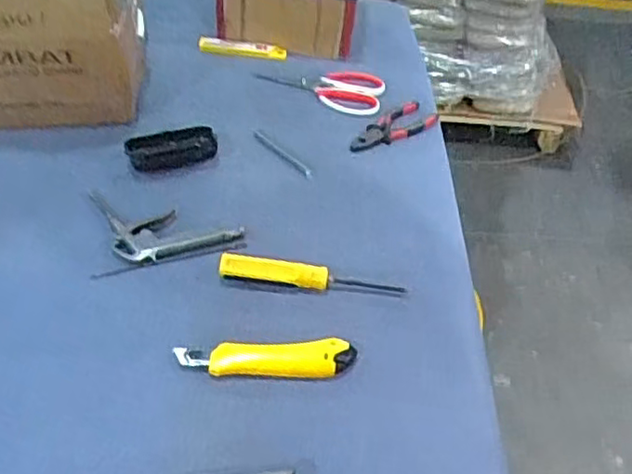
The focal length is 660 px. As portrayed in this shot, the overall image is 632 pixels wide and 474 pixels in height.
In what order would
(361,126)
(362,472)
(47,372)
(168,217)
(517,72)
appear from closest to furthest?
(362,472) → (47,372) → (168,217) → (361,126) → (517,72)

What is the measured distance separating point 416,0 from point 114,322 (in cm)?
154.6

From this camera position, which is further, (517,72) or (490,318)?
(517,72)

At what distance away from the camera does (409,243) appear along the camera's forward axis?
77.8cm

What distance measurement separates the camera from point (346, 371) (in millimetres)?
628

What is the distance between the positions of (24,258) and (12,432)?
0.673ft

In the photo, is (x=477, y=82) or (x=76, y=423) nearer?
(x=76, y=423)

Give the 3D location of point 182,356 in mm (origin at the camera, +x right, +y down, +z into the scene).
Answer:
(-125, 112, 616)

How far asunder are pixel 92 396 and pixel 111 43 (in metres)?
0.434

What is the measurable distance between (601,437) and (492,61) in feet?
3.652

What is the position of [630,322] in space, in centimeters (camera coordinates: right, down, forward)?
(78.8, 21.5, 164.9)

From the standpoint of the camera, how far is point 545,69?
202.8 cm

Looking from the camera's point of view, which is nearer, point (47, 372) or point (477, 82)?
point (47, 372)

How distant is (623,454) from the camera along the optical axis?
1399mm

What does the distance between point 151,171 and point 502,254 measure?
1251 millimetres

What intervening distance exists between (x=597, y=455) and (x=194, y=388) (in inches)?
43.81

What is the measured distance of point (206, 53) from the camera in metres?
1.039

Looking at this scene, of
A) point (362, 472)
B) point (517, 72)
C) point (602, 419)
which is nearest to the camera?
point (362, 472)

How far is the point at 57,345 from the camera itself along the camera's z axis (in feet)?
2.097

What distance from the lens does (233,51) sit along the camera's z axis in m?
1.056

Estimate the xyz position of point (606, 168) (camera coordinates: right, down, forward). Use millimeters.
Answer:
(944, -222, 2139)

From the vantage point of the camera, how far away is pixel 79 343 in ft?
2.108

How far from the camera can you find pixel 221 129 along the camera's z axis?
0.867m
